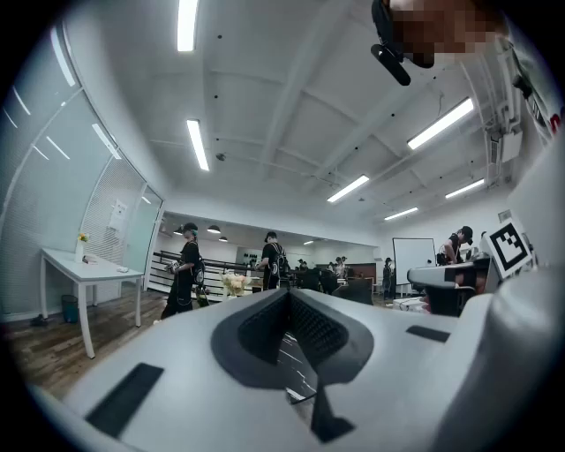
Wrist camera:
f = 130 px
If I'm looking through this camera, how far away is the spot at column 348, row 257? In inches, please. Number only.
211.2
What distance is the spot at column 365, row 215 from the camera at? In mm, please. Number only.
5181
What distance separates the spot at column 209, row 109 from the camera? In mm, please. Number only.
1892
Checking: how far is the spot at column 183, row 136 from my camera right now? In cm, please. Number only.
220.2
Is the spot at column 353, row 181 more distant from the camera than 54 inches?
yes
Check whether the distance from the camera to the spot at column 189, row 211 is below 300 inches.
yes
